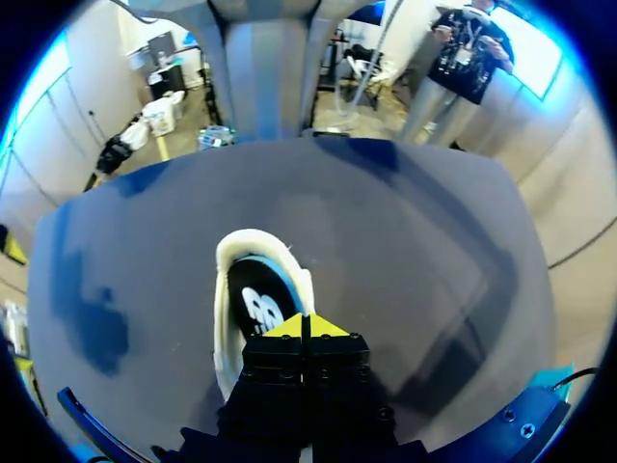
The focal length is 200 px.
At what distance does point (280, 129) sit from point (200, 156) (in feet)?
1.26

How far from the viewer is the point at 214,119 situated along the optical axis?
3.273 feet

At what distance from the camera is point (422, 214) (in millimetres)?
287

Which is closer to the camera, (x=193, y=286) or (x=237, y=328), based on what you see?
(x=237, y=328)

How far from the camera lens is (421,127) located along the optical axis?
3.713 feet

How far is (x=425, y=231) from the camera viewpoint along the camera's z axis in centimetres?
27.4

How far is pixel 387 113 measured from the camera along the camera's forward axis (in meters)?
1.81

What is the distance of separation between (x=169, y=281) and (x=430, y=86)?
1.49m

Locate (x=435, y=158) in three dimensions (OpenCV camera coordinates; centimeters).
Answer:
(27.9, -16.9, 35.7)

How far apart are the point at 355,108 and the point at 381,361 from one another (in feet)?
7.16

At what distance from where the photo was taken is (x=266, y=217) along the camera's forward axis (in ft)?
0.86

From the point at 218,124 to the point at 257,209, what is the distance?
110.1 centimetres

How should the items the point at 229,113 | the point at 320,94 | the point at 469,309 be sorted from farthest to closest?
the point at 320,94
the point at 229,113
the point at 469,309

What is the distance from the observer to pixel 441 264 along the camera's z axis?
252mm

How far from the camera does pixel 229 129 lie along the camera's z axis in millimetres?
701

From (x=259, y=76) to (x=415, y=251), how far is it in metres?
0.55

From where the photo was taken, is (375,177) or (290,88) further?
(290,88)

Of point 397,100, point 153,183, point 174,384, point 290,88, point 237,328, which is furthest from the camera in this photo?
point 397,100

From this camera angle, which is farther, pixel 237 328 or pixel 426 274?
pixel 426 274

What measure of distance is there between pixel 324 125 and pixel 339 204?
1.56 m

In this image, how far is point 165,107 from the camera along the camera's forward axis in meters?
1.25

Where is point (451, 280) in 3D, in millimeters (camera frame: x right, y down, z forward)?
(215, 65, 243)

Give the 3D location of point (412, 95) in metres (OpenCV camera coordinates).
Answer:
(1.360, -1.826, 1.907)
